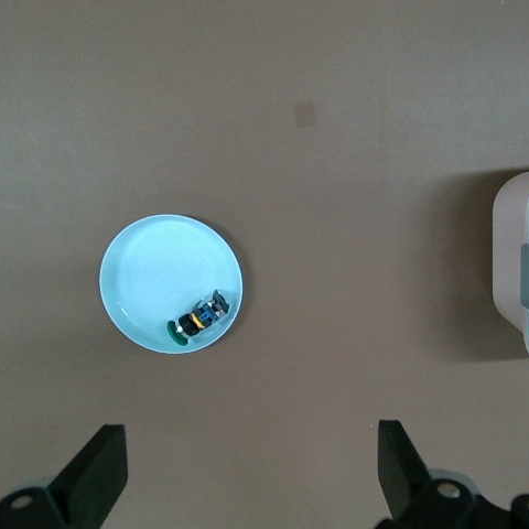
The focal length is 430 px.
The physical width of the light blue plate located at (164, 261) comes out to 18.2 cm.
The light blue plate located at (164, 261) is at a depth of 56.1 cm.
